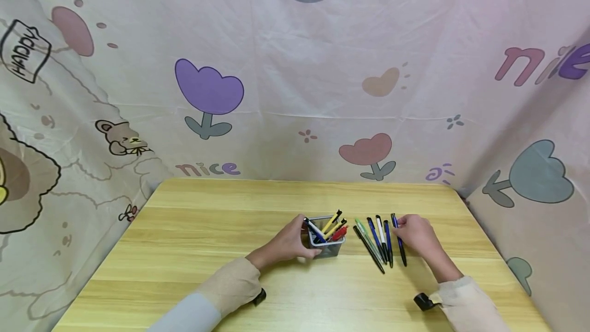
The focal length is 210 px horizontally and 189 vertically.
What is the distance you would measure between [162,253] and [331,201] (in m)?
0.481

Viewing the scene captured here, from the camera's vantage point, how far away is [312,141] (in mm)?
586

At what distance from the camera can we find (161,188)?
2.284 feet

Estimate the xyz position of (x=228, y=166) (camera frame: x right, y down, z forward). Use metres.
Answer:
(-0.233, 0.006, 0.687)

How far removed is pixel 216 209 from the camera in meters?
0.644

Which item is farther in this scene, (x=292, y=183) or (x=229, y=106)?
(x=292, y=183)

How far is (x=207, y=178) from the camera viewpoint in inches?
28.95

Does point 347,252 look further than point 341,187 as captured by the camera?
No

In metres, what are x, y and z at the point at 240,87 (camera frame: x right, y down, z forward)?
(-0.132, -0.189, 0.467)

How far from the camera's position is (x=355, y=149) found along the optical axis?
0.613 metres

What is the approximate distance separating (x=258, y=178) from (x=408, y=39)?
0.570 m

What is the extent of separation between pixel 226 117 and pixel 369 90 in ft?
1.127

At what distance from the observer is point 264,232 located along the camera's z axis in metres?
0.585

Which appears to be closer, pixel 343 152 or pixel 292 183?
pixel 343 152

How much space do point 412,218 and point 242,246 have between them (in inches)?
16.87

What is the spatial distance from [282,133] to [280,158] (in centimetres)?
10.9

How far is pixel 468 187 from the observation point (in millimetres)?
696

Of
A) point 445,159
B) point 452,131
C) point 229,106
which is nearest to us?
point 229,106

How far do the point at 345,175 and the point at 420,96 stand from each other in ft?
1.100

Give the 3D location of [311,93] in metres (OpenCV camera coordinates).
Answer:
(0.024, -0.177, 0.474)

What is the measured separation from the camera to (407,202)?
685 millimetres

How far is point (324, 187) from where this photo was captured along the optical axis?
0.733 m

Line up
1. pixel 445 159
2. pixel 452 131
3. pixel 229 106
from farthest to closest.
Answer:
pixel 445 159, pixel 452 131, pixel 229 106
